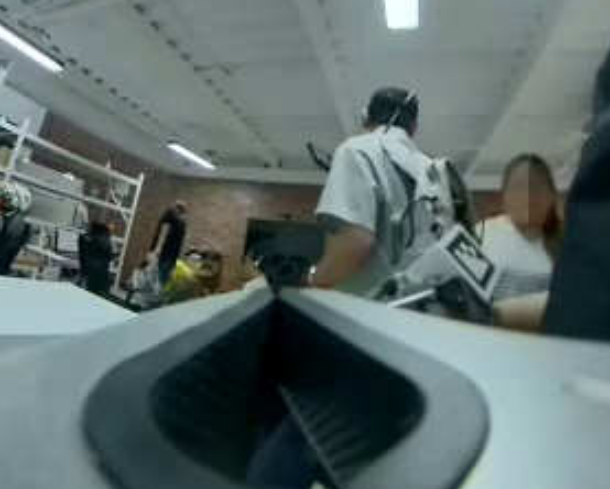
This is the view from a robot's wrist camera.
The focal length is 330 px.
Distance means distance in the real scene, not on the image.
The Euclidean distance from the spot at 254,208 to the spot at 320,428 measures 4.64m.
Of the spot at 190,309 and the spot at 285,14, the shallower in depth is the spot at 190,309.
The spot at 190,31 and the spot at 254,208 differ in depth, and the closer of them is the spot at 190,31.
